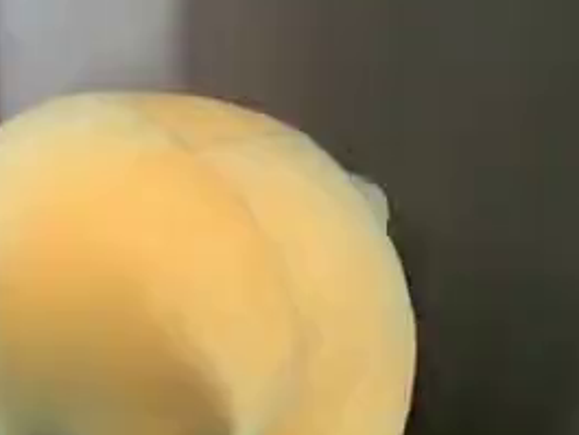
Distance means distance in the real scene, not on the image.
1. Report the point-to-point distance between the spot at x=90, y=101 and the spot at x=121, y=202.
About 4.9 centimeters.
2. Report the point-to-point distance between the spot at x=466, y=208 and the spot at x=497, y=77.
About 5.5 centimeters.
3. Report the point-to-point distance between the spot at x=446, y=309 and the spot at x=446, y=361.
About 2.9 centimeters.
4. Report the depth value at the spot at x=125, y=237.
About 14.5 centimeters.
